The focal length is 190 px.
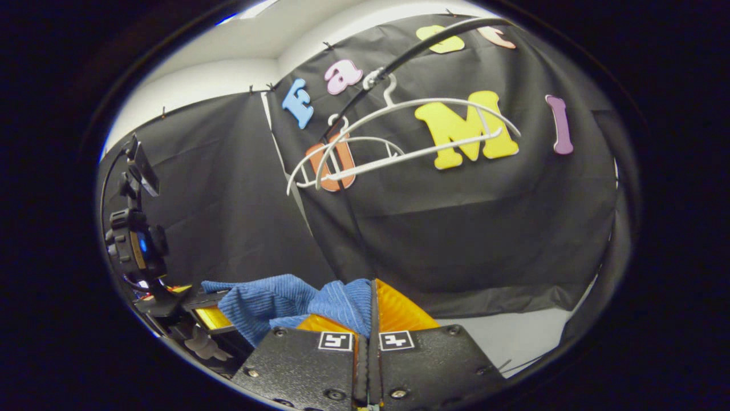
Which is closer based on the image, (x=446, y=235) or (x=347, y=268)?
(x=446, y=235)

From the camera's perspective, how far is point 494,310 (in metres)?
0.741

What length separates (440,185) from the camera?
70.2 centimetres

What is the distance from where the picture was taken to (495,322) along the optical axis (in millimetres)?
668

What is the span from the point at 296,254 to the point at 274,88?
1.279 meters

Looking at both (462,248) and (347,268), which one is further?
(347,268)

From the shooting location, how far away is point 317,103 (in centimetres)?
80.0

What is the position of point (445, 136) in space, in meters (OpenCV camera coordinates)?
(0.305, -0.324, 0.607)

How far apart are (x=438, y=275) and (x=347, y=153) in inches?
33.87

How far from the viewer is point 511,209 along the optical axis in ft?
1.904

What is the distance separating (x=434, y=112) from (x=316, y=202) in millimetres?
820

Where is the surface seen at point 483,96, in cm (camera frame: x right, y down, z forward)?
(44.7, -48.8, 45.2)

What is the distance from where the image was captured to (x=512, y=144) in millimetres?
474

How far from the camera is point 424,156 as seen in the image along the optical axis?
684 mm

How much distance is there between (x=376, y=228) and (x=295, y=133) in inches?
30.89

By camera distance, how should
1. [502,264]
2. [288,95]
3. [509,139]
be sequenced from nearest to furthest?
[509,139] → [502,264] → [288,95]

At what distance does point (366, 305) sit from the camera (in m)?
0.097

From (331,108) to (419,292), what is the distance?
128.4 cm

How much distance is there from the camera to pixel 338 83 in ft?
2.307

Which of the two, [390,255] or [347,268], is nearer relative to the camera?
[390,255]

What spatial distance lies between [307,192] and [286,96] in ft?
2.394

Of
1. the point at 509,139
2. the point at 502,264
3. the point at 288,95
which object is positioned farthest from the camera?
the point at 288,95

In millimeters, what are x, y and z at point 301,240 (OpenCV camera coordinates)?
(-405, 219, 1085)
